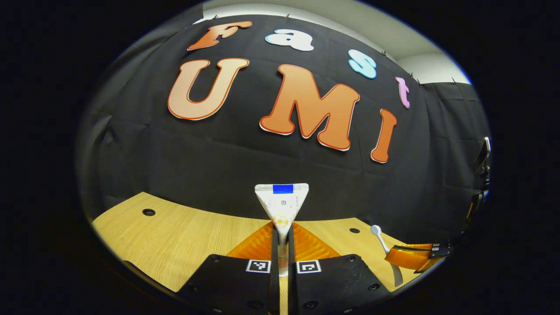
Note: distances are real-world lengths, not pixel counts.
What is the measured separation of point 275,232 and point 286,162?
16.48 inches

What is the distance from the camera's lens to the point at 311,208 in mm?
585

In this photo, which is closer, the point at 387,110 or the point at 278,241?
the point at 278,241

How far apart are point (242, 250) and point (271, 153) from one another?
43.9 cm

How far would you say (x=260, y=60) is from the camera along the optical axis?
424mm

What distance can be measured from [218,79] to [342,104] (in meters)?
0.521

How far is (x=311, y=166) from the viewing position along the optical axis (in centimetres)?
54.7

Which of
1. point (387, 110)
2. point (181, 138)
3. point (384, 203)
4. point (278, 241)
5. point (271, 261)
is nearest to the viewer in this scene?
point (271, 261)

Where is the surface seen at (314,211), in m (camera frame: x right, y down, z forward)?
(0.163, 0.266, 0.594)

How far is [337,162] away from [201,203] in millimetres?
604

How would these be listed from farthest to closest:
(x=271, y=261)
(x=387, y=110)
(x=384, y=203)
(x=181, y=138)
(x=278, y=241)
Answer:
1. (x=384, y=203)
2. (x=387, y=110)
3. (x=181, y=138)
4. (x=278, y=241)
5. (x=271, y=261)

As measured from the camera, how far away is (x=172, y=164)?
1.437ft

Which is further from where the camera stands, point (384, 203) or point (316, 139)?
point (384, 203)

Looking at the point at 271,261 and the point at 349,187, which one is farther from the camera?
the point at 349,187

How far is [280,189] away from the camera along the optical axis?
0.144 metres

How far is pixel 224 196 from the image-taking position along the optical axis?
1.655 ft

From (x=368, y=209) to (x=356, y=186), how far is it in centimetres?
25.5

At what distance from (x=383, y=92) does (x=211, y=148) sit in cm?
93.7

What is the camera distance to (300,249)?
0.277ft

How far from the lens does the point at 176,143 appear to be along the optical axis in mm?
428

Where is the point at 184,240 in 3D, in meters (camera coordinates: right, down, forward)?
(-0.287, 0.276, 0.282)

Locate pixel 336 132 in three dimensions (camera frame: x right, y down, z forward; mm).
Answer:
(232, -132, 530)

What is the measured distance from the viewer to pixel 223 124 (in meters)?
0.454
